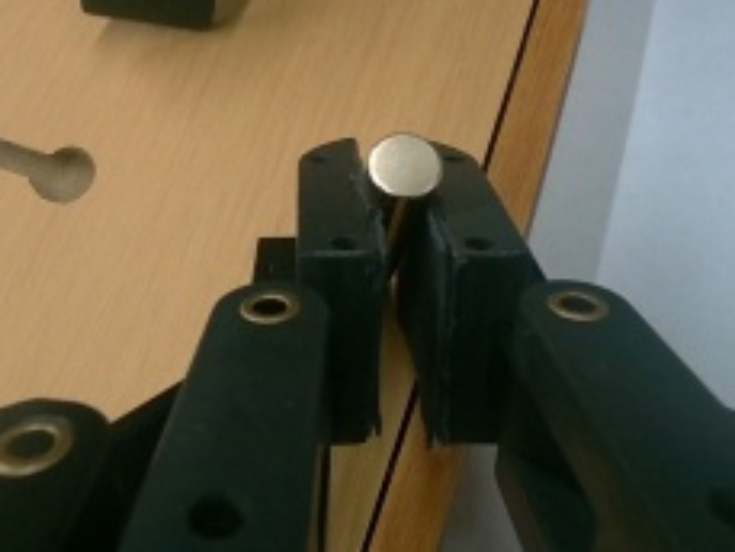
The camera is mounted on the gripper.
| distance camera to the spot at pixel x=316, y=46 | 145 mm |
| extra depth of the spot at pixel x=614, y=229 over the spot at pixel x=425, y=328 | 37 mm |
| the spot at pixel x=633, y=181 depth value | 129 mm |
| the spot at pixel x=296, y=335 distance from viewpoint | 70 mm |
